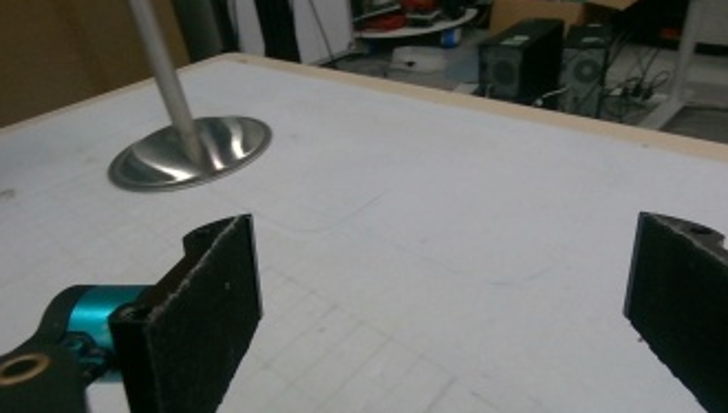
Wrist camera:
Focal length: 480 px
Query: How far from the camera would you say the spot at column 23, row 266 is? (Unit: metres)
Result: 0.33
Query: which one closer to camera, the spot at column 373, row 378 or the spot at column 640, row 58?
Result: spot at column 373, row 378
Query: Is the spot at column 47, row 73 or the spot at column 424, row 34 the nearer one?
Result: spot at column 47, row 73
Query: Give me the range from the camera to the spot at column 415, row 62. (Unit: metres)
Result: 2.74
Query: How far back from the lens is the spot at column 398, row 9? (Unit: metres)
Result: 2.96
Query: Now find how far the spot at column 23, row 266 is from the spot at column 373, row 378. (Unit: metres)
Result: 0.26
